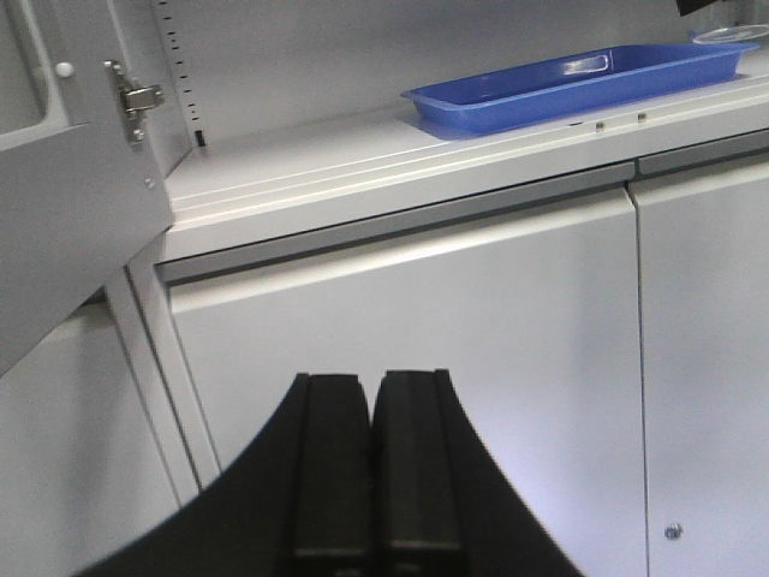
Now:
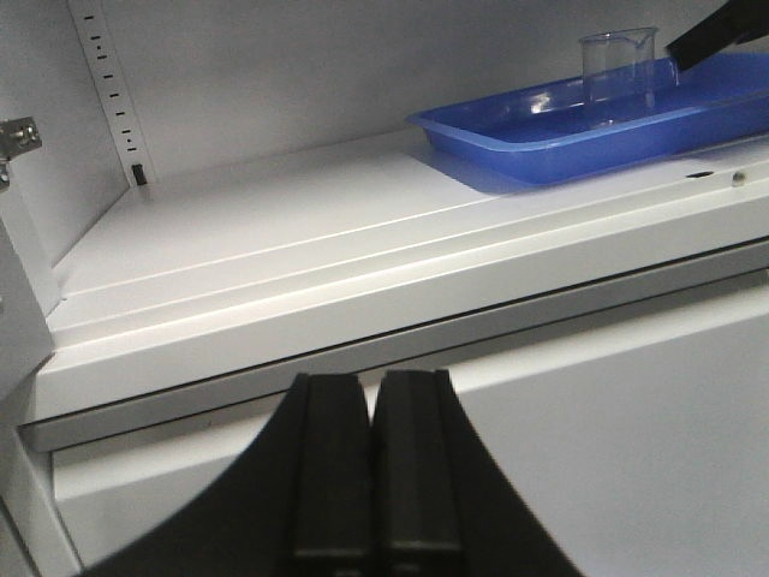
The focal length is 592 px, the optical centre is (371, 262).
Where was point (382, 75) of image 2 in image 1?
[386, 61]
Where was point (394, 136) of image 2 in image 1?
[394, 109]
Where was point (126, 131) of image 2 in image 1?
[191, 105]
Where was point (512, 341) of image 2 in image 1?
[449, 227]
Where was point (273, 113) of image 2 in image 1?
[301, 91]
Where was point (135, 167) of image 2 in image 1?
[197, 132]
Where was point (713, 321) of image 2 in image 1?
[577, 216]
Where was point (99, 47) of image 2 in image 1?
[173, 40]
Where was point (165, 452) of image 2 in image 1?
[237, 285]
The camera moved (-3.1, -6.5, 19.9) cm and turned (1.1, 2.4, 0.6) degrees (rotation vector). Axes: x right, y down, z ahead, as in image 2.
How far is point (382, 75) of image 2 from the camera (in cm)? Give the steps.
Match in image 1: (386, 61)
Lens distortion: small
Corrected for the turn = (386, 61) rotated by (-1.1, -2.4, -0.6) degrees = (359, 74)
Shift in x = 359 - 382 = -23 px
Pixels from centre = 359 - 371 = -12 px
Depth = (focal length * move right - pixels from centre * move ahead) / shift = (592 * (-3.1) - (-12) * 19.9) / (-23) = (-1835.2 - (-238.8)) / (-23) = -1596.4 / (-23) = 69.4 cm
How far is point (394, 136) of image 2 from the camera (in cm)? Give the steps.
Match in image 1: (394, 109)
Lens distortion: small
Corrected for the turn = (394, 109) rotated by (-1.1, -2.4, -0.6) degrees = (368, 121)
Shift in x = 368 - 394 = -26 px
Pixels from centre = 368 - 371 = -3 px
Depth = (focal length * move right - pixels from centre * move ahead) / shift = (592 * (-3.1) - (-3) * 19.9) / (-26) = (-1835.2 - (-59.7)) / (-26) = -1775.5 / (-26) = 68.3 cm
